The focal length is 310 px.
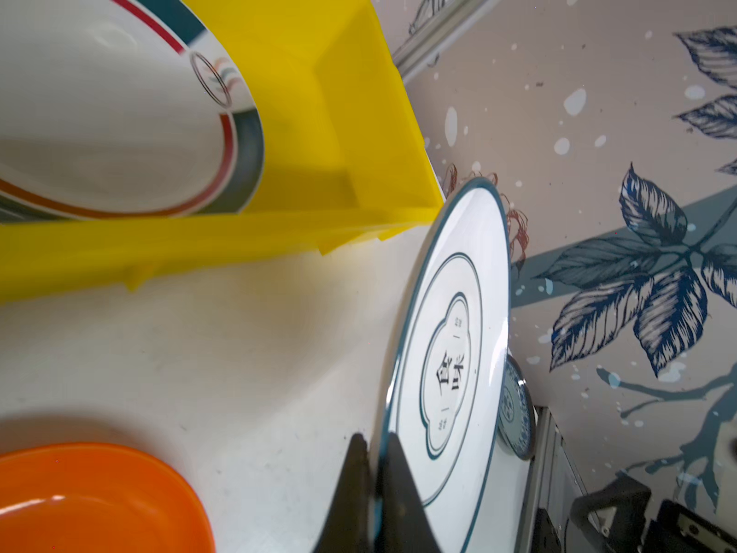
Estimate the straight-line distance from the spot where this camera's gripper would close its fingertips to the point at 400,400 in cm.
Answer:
2.4

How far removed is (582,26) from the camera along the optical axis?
0.451 meters

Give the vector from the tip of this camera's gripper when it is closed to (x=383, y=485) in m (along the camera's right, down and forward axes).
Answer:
(0.002, -0.001, -0.020)

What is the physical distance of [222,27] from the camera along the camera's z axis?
0.283 meters

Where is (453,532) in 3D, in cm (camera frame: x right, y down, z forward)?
(4.6, 12.8, 16.7)

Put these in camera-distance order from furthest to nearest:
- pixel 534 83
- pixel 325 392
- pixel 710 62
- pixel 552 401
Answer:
pixel 552 401, pixel 534 83, pixel 710 62, pixel 325 392

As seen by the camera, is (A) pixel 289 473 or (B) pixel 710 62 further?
(B) pixel 710 62

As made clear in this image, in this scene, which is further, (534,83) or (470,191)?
(534,83)

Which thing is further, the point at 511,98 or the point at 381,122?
the point at 511,98

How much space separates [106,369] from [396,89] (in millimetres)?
323

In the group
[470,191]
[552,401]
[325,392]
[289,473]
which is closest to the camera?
[470,191]

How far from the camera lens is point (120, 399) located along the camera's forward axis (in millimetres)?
171

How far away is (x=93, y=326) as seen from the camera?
0.171 m

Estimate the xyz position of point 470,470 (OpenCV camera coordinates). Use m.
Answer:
(0.061, 0.109, 0.188)

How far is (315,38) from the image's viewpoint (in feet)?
1.120

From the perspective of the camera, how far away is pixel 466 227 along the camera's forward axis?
0.153 metres

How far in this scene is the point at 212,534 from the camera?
171mm

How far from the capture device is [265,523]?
20.7cm

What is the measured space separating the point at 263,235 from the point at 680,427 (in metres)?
0.749

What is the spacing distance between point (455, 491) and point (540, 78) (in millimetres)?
576

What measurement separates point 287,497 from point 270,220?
18.4cm

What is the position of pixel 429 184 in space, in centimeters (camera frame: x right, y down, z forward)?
(6.2, -8.7, 31.1)

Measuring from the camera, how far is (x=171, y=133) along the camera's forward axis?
20.6 centimetres

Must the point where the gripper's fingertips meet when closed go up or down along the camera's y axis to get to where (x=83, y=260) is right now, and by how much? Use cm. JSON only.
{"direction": "up", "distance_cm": 5.4}

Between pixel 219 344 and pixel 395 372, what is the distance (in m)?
0.164

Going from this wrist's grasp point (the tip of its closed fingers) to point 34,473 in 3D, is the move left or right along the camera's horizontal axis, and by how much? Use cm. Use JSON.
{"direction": "left", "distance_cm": 14.1}

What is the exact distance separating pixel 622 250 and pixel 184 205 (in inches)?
24.07
